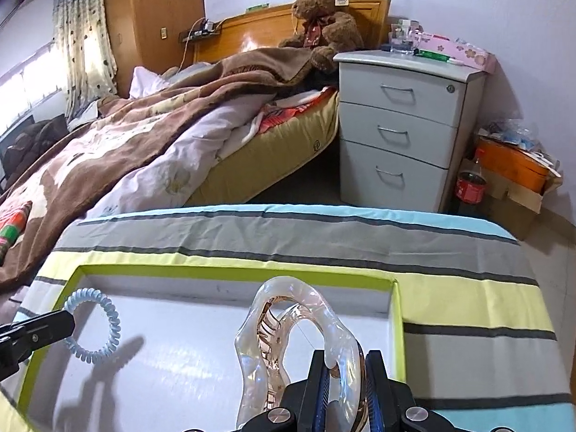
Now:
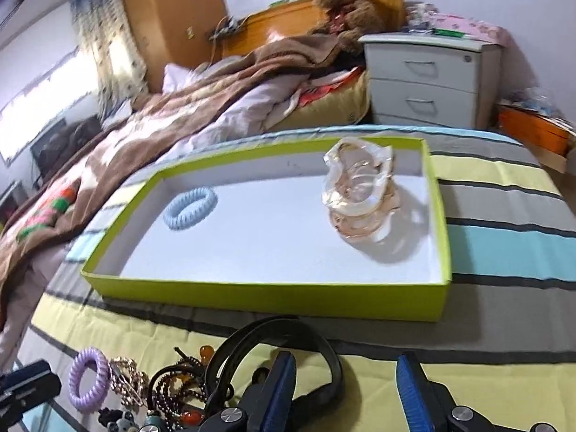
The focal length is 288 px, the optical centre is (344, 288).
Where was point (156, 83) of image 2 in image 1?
[124, 85]
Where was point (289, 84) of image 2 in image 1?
[252, 105]
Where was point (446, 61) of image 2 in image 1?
[427, 89]
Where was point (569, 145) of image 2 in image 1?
[547, 182]
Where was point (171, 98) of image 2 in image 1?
[134, 107]
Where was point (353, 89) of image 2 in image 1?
[321, 113]
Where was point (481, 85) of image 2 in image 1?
[461, 118]
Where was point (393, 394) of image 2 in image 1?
out of view
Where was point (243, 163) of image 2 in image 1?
[165, 279]
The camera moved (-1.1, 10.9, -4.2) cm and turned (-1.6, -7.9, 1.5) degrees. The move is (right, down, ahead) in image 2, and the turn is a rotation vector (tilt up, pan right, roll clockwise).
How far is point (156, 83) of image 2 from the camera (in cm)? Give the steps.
Match in image 1: (124, 85)
Lens distortion: too large to triangulate
Estimated depth ≈ 151.7 cm
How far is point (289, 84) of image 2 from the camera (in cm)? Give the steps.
Match in image 1: (252, 105)
Lens distortion: too large to triangulate
Estimated depth ≈ 72.2 cm
